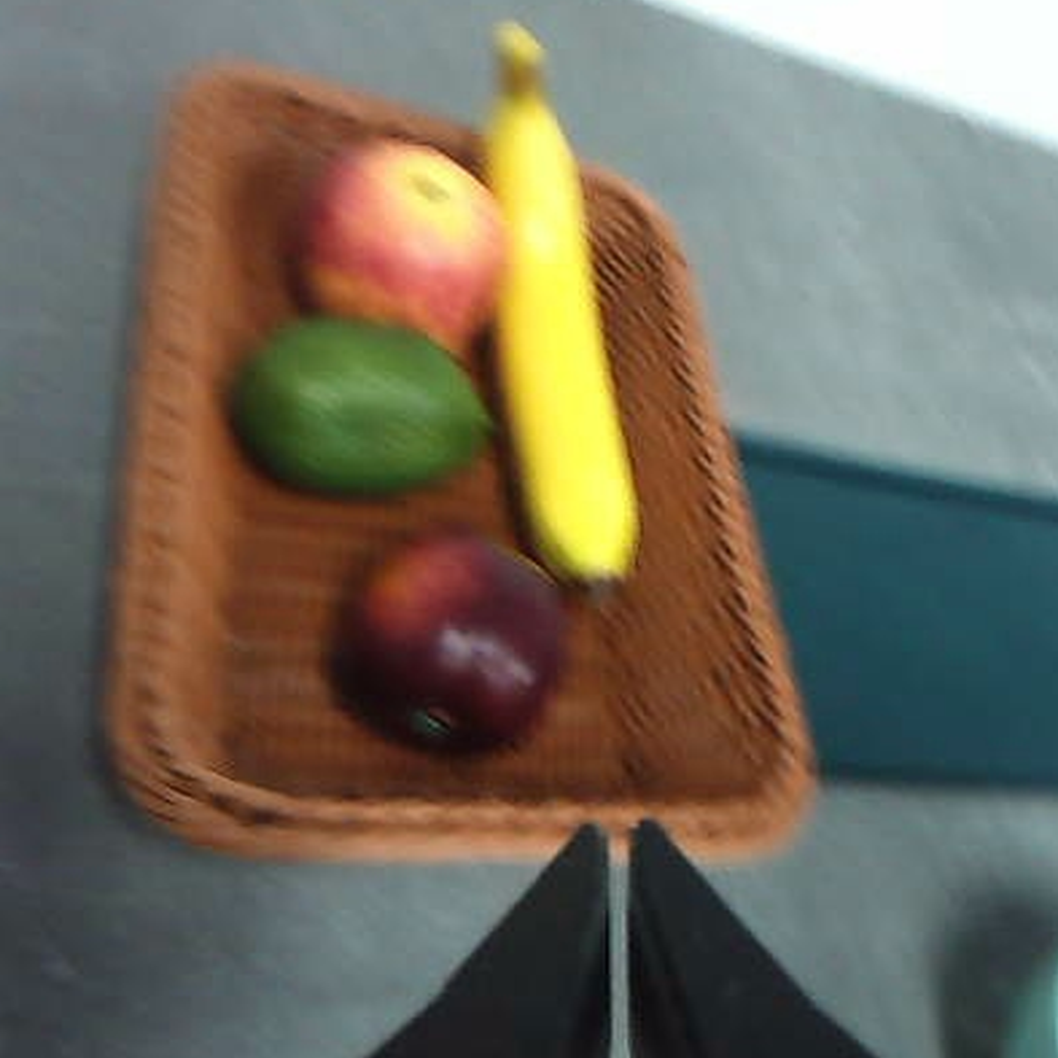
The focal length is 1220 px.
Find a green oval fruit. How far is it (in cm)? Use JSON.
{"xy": [362, 405], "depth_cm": 36.9}
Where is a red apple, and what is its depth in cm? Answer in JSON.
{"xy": [399, 235], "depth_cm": 39.6}
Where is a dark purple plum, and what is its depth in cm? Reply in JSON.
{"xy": [453, 636], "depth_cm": 33.7}
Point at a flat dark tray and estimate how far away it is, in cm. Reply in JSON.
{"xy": [965, 631], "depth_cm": 52.7}
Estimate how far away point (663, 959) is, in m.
0.094
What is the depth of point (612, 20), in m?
0.685
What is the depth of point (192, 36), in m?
0.514
